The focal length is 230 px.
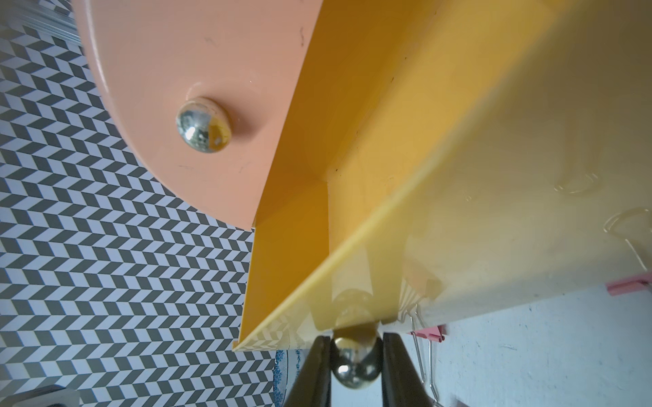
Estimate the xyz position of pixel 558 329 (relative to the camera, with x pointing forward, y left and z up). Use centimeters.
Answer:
(13.8, -13.4, -6.7)

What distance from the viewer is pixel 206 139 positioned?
94mm

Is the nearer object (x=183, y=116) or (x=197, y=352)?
(x=183, y=116)

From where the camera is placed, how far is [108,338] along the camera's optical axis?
0.461 metres

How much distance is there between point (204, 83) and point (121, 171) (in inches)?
23.94

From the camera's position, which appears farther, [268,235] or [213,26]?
[268,235]

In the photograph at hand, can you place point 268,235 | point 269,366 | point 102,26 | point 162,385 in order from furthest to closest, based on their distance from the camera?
point 269,366, point 162,385, point 268,235, point 102,26

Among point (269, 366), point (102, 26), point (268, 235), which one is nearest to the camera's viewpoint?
point (102, 26)

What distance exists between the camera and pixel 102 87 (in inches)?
3.66

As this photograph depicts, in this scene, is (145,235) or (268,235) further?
(145,235)

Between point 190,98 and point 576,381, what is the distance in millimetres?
240

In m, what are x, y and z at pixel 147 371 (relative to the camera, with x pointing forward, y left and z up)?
(0.478, 0.404, -0.315)

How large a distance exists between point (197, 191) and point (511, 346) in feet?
0.756

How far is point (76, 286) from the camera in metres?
0.453

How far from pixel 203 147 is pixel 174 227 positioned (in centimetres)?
56.4

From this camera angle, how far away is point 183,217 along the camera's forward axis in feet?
1.824

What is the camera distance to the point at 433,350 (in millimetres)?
206

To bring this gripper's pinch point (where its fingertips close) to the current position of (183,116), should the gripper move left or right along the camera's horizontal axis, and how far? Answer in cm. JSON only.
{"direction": "left", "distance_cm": 6.8}

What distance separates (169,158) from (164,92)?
38mm

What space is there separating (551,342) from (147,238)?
681 millimetres

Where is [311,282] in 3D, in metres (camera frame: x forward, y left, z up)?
(0.060, 0.007, -0.018)

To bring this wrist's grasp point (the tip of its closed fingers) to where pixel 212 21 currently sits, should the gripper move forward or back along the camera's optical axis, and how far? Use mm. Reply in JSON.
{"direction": "back", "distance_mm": 18}

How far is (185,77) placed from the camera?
90 mm

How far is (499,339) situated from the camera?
164mm

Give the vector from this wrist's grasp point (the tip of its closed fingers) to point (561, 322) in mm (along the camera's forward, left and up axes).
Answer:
(43, -130, -12)

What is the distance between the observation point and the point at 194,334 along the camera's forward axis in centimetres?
53.0

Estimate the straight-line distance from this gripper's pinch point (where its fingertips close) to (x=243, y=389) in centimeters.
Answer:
63.0
